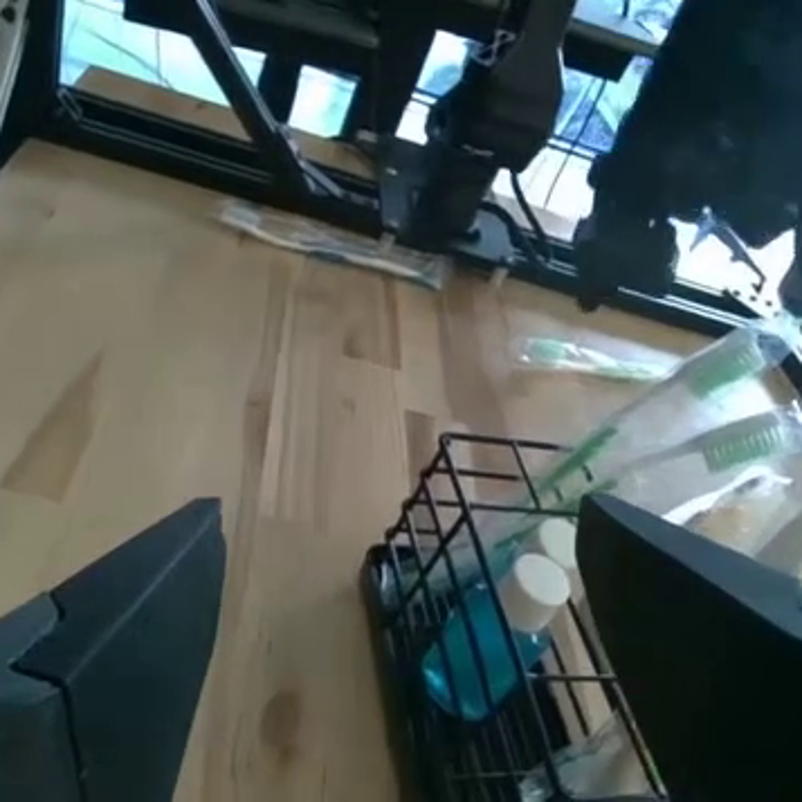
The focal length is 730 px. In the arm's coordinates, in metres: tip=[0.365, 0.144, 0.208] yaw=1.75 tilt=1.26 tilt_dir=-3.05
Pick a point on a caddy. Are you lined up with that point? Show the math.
Caddy: pixel (495, 600)
Where the gripper would land if it went straight down: below the picture
Offset right in the picture ≈ 0.077 m
Offset up in the picture ≈ 0.086 m
Picture right, in the arm's axes = (cos(yaw), sin(yaw)) = (cos(1.75), sin(1.75)) = (-0.178, 0.984)
Picture up, in the arm's axes = (-sin(yaw), cos(yaw)) = (-0.984, -0.178)
Move = offset right × picture right + offset up × picture up = 0.077 × (-0.178, 0.984) + 0.086 × (-0.984, -0.178) = (-0.098, 0.060) m
New position = tip + move = (0.365, 0.144) + (-0.098, 0.060) = (0.267, 0.204) m
Length of the move = √((-0.098)² + 0.060²) = 0.115 m
Lined up (within 0.02 m)? 0.115 ≥ 0.02, so no
